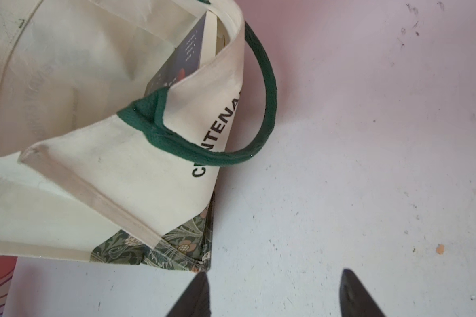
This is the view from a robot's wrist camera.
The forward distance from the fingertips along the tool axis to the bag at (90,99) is 29 centimeters.
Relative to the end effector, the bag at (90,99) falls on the left.
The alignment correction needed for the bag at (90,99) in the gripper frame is 26 centimeters to the left and 4 centimeters down.
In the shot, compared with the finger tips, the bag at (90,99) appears higher.
